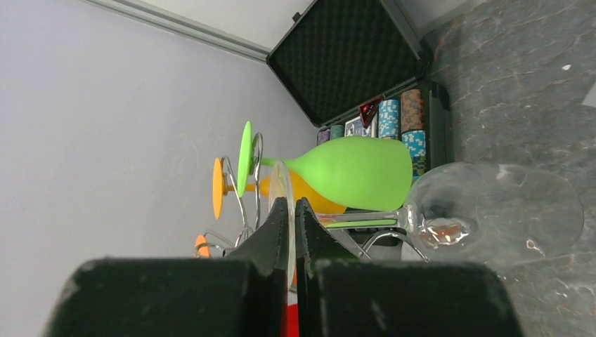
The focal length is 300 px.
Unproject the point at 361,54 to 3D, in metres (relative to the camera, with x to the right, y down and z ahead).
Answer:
(0.119, -0.210, 0.551)

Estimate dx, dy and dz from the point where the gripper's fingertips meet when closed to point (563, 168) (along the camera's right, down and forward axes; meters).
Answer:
(0.309, -0.018, 0.197)

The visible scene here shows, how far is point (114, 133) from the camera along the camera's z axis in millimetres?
606

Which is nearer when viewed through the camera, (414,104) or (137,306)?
(137,306)

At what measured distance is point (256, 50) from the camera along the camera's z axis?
0.74m

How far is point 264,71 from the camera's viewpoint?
0.77m

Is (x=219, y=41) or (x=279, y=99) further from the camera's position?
(x=279, y=99)

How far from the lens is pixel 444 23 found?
1.741ft

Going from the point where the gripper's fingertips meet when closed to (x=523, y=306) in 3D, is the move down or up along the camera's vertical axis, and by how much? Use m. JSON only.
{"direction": "down", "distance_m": 0.147}

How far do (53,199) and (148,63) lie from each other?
32.3cm

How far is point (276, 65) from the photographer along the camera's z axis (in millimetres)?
710

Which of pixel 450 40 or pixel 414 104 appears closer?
pixel 414 104

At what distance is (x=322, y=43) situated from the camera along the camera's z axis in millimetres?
586

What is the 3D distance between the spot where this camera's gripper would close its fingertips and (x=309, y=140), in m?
0.67

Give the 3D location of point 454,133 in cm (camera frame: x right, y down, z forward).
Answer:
(24.9, -5.8, 47.8)

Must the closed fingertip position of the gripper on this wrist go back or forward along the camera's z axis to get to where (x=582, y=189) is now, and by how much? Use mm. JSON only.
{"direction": "forward", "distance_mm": 180}

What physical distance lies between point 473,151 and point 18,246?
76.7 cm

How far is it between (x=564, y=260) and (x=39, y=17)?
0.89 m

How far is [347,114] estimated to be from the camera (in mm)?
651

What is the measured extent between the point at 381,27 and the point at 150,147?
50.1 cm

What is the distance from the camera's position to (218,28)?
0.68 meters

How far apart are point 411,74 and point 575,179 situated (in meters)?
0.27

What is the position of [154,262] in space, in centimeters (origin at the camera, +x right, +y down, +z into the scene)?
(-1.6, 1.1, 3.5)

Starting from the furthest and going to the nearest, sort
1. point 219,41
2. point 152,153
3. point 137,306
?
point 219,41 > point 152,153 > point 137,306

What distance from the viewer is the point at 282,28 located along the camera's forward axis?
0.66m

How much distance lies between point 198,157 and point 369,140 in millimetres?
459

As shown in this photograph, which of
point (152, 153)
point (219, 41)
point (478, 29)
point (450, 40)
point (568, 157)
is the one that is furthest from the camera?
point (219, 41)
